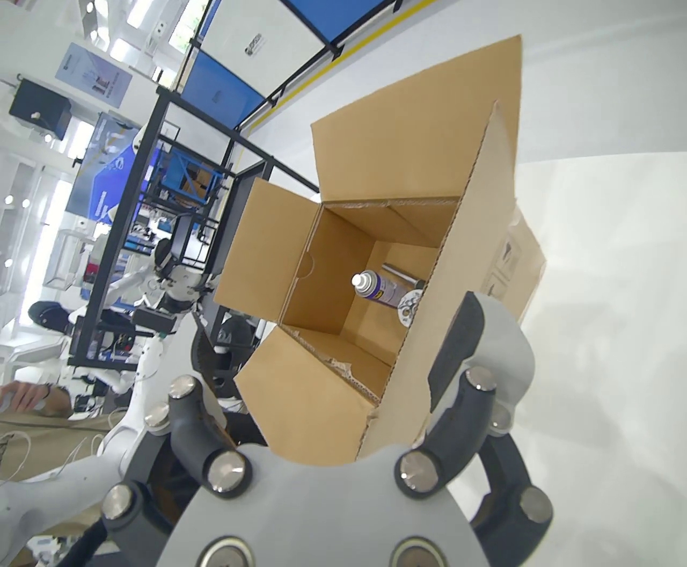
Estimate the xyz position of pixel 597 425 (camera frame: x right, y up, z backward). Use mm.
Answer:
(283, -145, -244)

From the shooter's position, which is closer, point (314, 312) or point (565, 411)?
point (565, 411)

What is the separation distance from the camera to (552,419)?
0.904 feet

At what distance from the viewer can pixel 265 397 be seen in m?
0.372

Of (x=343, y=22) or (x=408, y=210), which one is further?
(x=343, y=22)

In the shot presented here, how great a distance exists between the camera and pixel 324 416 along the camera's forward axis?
300mm

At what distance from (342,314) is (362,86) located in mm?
2231

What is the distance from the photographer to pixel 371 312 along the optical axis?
0.510 metres

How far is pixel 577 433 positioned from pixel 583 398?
1.48 inches

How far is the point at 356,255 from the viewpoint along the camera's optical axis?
0.524 m

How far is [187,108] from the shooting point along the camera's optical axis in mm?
731

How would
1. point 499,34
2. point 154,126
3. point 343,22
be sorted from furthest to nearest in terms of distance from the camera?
point 343,22, point 499,34, point 154,126

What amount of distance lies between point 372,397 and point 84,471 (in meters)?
0.560

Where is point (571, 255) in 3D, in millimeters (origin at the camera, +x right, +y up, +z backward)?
(301, 38, -297)

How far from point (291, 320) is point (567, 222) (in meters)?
0.441

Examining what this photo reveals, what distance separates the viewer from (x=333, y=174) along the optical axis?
1.343ft

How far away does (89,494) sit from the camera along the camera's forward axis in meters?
0.428

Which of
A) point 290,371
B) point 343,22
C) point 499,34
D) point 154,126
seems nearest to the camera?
point 290,371

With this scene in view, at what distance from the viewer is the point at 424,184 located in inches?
11.29

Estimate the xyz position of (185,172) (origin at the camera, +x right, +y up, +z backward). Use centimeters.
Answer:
(-212.3, 166.8, -367.6)

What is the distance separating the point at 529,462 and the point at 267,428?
320 millimetres

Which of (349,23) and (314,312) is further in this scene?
(349,23)

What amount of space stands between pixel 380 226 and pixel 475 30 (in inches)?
68.75
